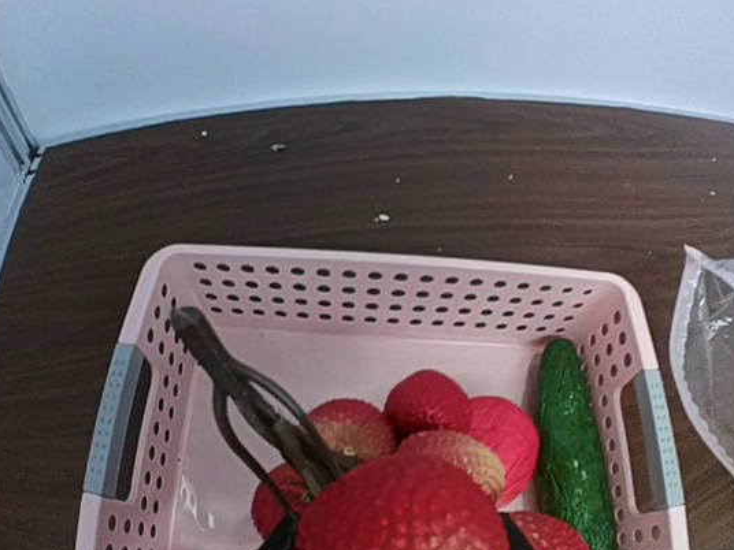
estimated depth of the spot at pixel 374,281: 11 in
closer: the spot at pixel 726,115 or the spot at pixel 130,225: the spot at pixel 130,225
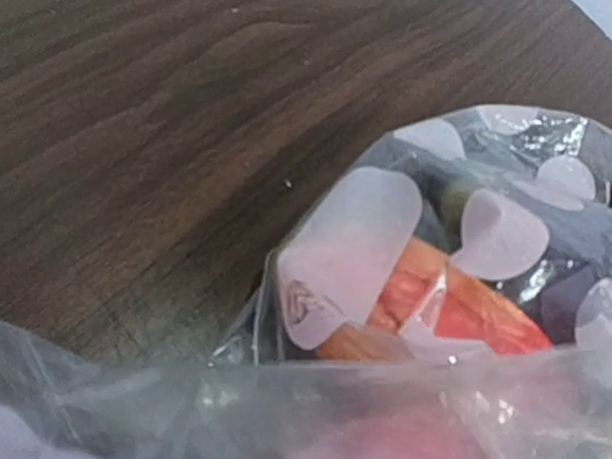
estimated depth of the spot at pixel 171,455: 5 in
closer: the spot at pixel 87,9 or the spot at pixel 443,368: the spot at pixel 443,368
